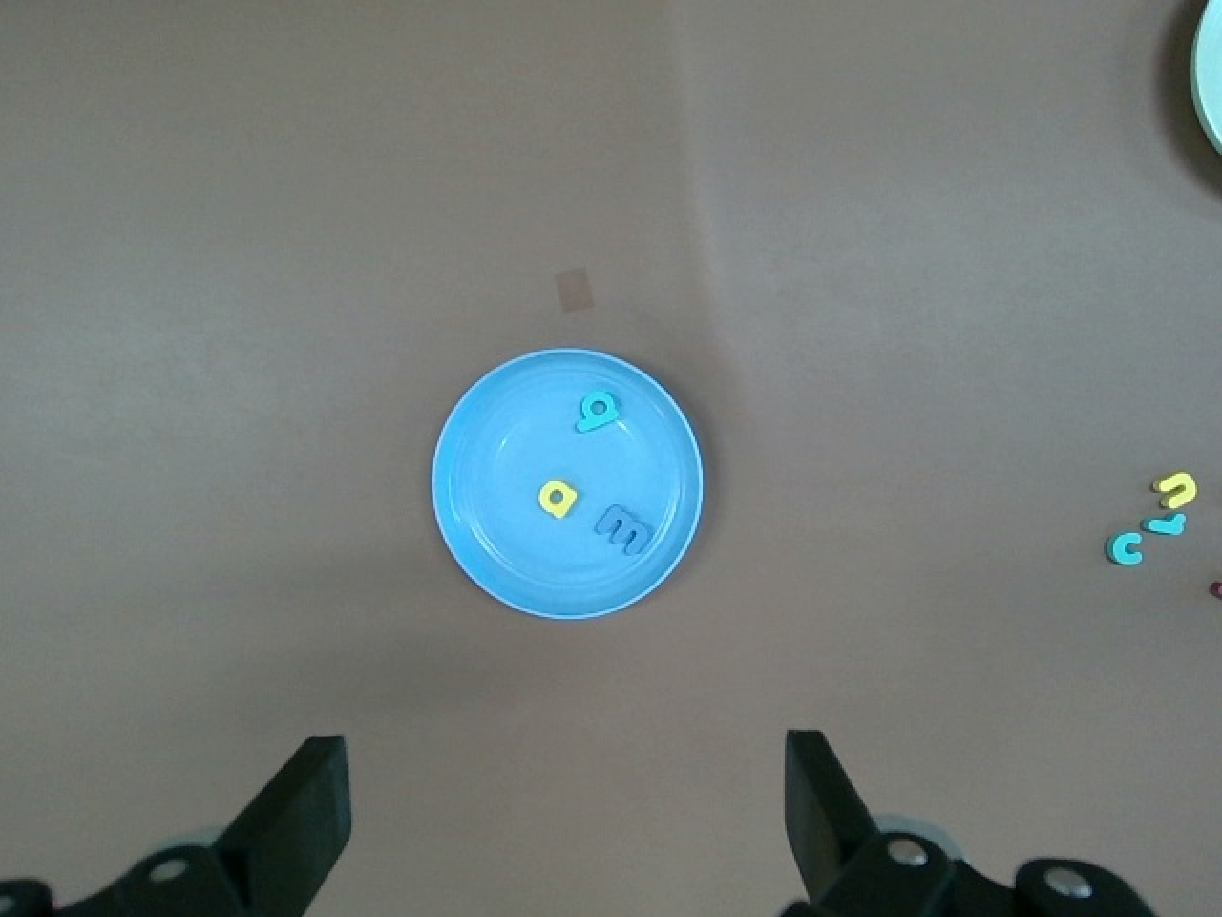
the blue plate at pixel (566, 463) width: 19.6 cm
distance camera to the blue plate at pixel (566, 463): 55.4 cm
